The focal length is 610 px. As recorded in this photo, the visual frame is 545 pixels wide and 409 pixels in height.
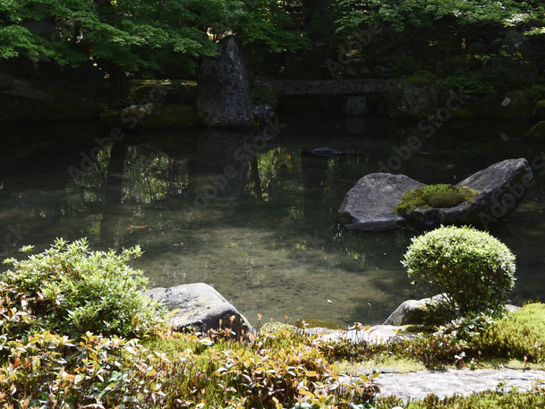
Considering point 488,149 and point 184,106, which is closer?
point 488,149

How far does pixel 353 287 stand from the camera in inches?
311

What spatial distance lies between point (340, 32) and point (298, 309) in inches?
762

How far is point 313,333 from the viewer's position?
511 cm

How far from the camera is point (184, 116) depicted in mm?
20652

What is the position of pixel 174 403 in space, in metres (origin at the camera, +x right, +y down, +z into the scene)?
(-0.58, 1.18, 3.75)

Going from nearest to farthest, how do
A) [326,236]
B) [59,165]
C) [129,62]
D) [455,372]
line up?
[455,372]
[326,236]
[59,165]
[129,62]

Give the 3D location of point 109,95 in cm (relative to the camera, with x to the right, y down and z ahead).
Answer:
(-585, -396, 2225)

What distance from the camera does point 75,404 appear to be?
356 centimetres

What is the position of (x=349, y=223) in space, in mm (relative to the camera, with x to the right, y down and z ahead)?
(1329, 320, 10447)

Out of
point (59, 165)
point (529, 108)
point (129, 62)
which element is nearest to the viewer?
point (59, 165)

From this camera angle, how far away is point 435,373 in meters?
4.58

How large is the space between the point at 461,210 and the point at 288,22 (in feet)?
46.9

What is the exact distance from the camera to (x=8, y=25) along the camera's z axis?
1591 centimetres

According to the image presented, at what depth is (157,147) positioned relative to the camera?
17.4 meters

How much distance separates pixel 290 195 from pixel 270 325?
6.90m

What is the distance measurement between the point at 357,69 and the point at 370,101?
1679mm

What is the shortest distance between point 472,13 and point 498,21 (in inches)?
33.2

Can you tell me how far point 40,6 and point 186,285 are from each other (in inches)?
485

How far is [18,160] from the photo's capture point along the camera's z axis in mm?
15336

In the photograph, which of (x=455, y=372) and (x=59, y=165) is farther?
(x=59, y=165)

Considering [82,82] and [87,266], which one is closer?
[87,266]

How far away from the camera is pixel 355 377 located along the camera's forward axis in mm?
4087
